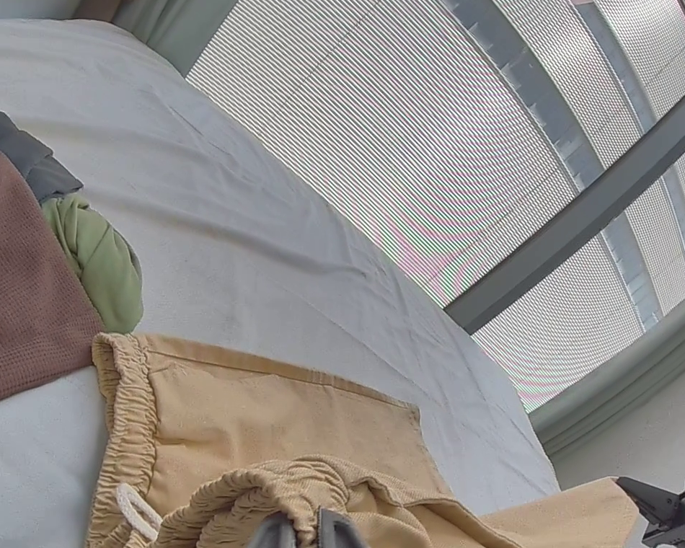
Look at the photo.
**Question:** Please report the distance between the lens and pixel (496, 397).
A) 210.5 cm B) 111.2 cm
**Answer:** B)

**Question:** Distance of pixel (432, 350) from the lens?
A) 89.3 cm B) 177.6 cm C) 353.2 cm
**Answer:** A)

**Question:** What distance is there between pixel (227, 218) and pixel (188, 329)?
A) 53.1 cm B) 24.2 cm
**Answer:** B)

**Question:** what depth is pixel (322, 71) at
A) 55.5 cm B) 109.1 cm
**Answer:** B)

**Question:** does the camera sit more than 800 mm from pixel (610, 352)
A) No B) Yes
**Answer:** B)

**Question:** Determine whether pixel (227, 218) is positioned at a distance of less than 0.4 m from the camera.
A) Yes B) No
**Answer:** B)

